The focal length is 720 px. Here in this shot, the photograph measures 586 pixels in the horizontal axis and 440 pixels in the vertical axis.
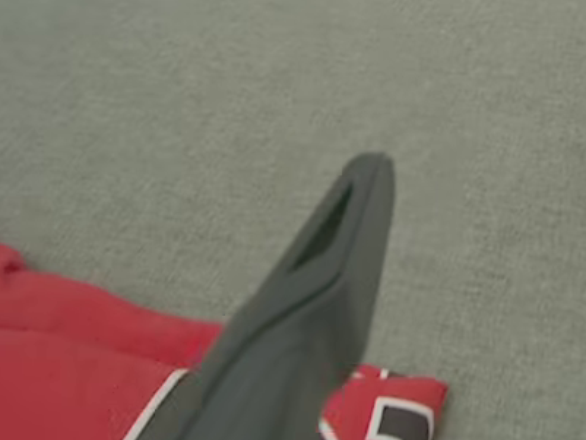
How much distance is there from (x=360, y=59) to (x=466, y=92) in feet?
0.199

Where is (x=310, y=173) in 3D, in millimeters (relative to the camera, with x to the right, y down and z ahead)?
(7, -19, 299)

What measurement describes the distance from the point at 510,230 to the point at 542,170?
0.034 metres

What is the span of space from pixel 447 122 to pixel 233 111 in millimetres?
97

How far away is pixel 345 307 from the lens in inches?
3.40

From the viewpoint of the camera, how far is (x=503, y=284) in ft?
0.778

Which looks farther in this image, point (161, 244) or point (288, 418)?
point (161, 244)

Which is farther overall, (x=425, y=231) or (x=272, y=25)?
(x=272, y=25)

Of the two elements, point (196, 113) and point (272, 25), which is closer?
point (196, 113)

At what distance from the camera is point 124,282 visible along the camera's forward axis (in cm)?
28.3

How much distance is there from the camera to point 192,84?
0.361 meters

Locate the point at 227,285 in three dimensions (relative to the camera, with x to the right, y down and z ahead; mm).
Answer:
(-21, 22, 270)

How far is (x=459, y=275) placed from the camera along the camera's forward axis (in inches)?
9.64

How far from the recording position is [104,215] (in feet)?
1.018

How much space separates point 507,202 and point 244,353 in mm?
200

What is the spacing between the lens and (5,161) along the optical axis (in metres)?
0.349

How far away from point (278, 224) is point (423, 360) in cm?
8.3

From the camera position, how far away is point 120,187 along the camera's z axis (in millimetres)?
319

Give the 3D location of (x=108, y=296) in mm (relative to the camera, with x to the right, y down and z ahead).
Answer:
(-57, 24, 268)

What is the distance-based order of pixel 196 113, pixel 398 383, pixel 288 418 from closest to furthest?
pixel 288 418
pixel 398 383
pixel 196 113

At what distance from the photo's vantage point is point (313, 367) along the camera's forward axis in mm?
82

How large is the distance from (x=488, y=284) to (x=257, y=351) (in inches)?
6.81

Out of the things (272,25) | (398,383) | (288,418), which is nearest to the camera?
(288,418)
